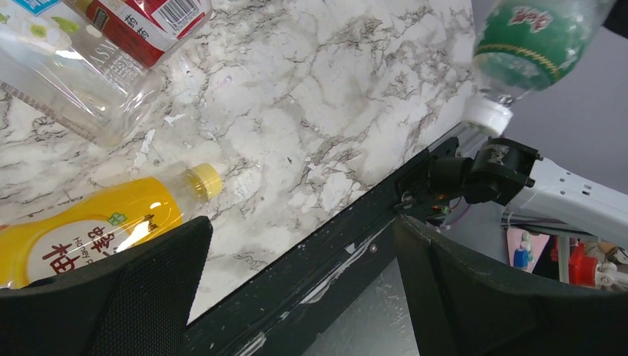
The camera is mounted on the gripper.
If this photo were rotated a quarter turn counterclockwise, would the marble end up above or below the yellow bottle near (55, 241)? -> above
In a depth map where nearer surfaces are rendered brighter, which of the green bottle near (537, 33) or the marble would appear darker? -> the marble
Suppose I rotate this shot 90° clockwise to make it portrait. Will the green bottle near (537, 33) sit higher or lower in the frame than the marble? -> lower
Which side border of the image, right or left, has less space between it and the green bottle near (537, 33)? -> right
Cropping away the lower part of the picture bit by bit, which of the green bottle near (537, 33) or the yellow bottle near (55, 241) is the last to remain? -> the green bottle
